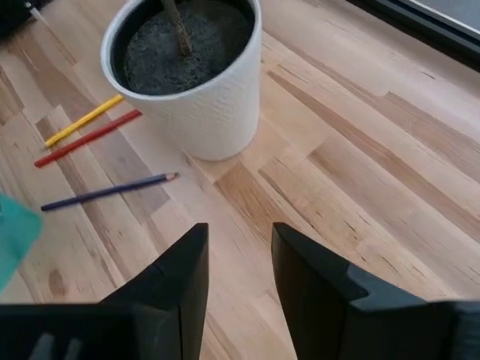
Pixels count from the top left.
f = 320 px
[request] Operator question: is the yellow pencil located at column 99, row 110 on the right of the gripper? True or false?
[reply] false
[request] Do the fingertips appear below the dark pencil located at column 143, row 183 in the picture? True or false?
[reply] true
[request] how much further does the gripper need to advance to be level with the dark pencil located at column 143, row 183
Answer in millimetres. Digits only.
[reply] 248
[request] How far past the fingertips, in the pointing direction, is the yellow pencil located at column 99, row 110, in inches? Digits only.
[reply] 13.3
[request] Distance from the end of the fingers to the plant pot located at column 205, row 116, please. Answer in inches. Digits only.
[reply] 6.4
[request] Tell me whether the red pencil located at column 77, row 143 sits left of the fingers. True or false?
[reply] true
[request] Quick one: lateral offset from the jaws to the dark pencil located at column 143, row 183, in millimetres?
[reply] 90 to the left
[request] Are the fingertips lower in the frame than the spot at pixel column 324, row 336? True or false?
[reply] false
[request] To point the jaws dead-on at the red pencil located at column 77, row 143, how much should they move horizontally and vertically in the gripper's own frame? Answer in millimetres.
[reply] 185 to the left; 45 down
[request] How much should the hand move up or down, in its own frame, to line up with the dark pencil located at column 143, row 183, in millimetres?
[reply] 77 down
